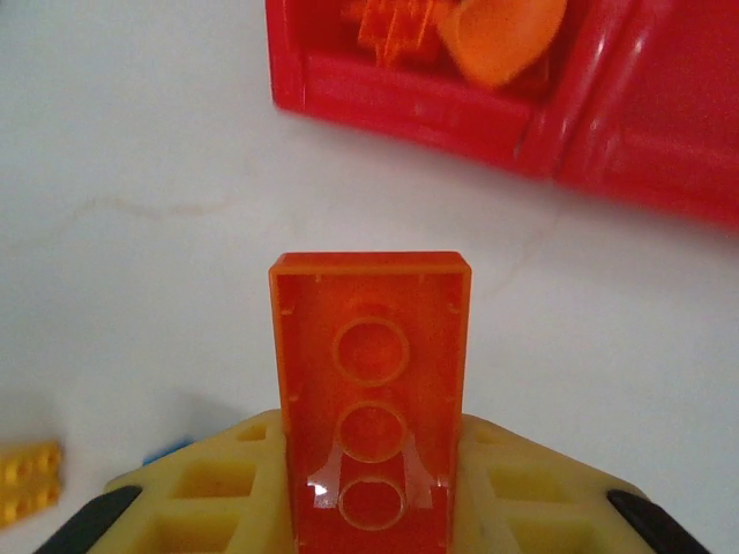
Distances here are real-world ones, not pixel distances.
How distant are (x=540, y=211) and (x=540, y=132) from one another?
0.159ft

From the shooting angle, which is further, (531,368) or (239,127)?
(239,127)

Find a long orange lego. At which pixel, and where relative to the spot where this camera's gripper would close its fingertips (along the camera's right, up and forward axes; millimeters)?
[370, 345], offset (-1, 22, -19)

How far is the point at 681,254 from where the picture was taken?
194mm

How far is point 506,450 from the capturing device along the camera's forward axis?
7.6 cm

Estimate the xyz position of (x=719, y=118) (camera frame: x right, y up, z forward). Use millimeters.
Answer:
(152, 69, 194)

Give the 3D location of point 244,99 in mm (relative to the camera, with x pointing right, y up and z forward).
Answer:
(-62, 90, 228)

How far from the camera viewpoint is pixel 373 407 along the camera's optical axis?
7.8 cm

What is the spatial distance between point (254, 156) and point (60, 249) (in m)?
0.114

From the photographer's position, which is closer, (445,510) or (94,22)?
(445,510)

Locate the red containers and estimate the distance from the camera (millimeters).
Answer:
(647,104), 198 millimeters

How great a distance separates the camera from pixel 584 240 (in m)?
0.200

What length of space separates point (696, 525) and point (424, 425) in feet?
0.587

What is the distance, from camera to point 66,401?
8.87 inches

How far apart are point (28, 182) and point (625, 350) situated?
0.307 metres

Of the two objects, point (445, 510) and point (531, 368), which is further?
point (531, 368)

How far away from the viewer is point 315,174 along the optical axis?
0.219 m

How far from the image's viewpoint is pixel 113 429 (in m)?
0.220

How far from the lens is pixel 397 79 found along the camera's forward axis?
0.563 feet
